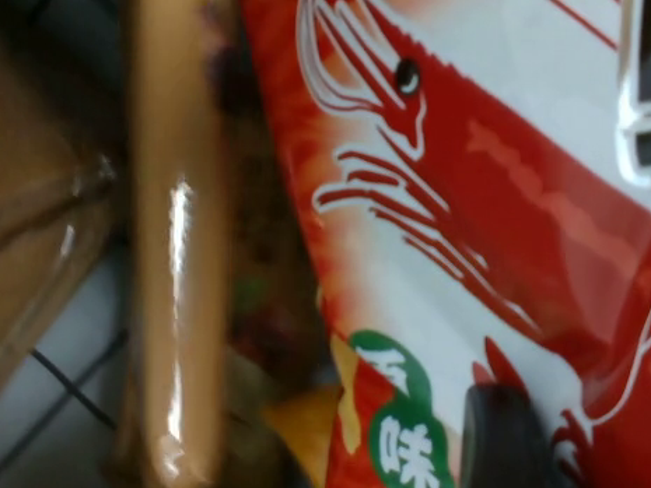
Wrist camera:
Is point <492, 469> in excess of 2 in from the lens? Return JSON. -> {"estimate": true}
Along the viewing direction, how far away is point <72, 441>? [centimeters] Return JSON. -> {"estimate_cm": 27.4}
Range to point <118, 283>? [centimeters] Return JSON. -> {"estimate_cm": 25.9}
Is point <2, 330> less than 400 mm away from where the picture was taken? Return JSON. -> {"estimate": true}
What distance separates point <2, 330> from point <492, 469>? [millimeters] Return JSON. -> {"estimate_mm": 136}
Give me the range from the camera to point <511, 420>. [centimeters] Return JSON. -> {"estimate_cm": 9.9}
